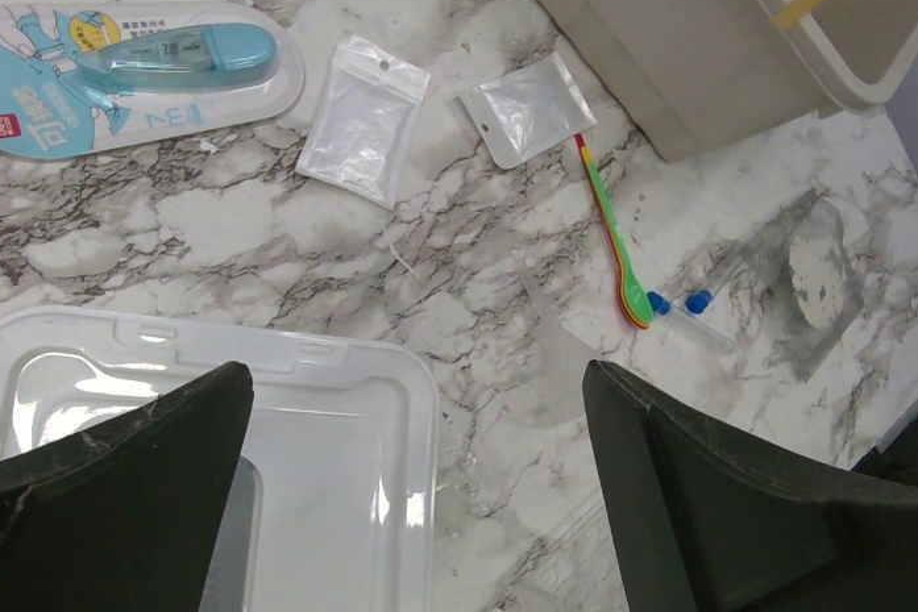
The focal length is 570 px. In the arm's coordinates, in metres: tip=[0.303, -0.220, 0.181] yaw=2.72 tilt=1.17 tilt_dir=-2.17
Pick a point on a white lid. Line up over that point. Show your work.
White lid: pixel (332, 494)
Going straight down, the gripper lands at: (312, 413)
Gap right in the image ≈ 0.013 m
Gap up in the image ≈ -0.038 m
Image right, in the arm's axes = (cos(yaw), sin(yaw)) = (cos(2.72), sin(2.72)) = (-0.912, 0.409)
Image up, in the arm's axes = (-sin(yaw), cos(yaw)) = (-0.409, -0.912)
Move = gap right * image right + gap up * image up = 0.013 * (-0.912, 0.409) + (-0.038) * (-0.409, -0.912) = (0.004, 0.040) m
Goal = tip + move = (0.303, -0.220) + (0.004, 0.040) = (0.307, -0.180) m
Distance to move = sqrt(0.004^2 + 0.040^2) = 0.040 m
Lined up to begin with (within 0.02 m)? 0.040 >= 0.02, so no
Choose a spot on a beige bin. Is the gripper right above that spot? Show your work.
Beige bin: pixel (711, 75)
Going straight down, the gripper lands at: (312, 413)
Gap right in the image ≈ 0.221 m
Gap up in the image ≈ 0.210 m
Image right, in the arm's axes = (cos(yaw), sin(yaw)) = (cos(2.72), sin(2.72)) = (-0.912, 0.409)
Image up, in the arm's axes = (-sin(yaw), cos(yaw)) = (-0.409, -0.912)
Move = gap right * image right + gap up * image up = 0.221 * (-0.912, 0.409) + 0.210 * (-0.409, -0.912) = (-0.287, -0.101) m
Goal = tip + move = (0.303, -0.220) + (-0.287, -0.101) = (0.016, -0.321) m
Distance to move = sqrt((-0.287)^2 + (-0.101)^2) = 0.304 m
Lined up (within 0.02 m)? 0.304 >= 0.02, so no
